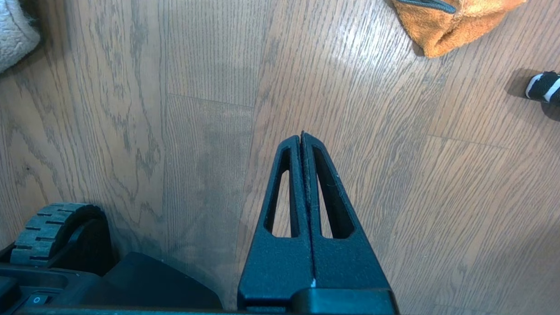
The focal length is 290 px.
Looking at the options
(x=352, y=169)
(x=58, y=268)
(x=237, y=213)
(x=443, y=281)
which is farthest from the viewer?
(x=443, y=281)

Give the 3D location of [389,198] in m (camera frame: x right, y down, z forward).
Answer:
(0.175, 0.065, 0.470)

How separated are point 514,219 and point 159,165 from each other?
580mm

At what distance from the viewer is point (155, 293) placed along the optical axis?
1.454 feet

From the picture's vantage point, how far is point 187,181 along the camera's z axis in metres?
0.467

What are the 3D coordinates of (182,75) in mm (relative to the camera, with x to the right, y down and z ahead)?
(-136, -115, 406)

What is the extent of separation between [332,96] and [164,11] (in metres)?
0.249

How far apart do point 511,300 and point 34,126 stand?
87.2cm

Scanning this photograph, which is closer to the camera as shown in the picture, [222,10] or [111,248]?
[222,10]

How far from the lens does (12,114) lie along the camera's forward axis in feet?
1.436

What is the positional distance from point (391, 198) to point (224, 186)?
0.266 metres

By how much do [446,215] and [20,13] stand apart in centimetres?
64.9

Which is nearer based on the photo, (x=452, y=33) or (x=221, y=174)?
(x=452, y=33)

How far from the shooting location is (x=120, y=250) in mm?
524

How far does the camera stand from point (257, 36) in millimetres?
384

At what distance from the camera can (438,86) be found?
1.317 feet

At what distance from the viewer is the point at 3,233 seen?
52.1cm

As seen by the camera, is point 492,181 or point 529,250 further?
point 529,250

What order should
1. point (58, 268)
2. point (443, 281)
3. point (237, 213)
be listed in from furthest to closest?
point (443, 281) → point (237, 213) → point (58, 268)

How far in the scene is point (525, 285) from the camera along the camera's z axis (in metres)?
0.529

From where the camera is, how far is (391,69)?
1.296 ft

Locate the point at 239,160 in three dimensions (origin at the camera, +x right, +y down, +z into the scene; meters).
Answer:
(-0.062, 0.004, 0.450)

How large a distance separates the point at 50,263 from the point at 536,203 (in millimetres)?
706
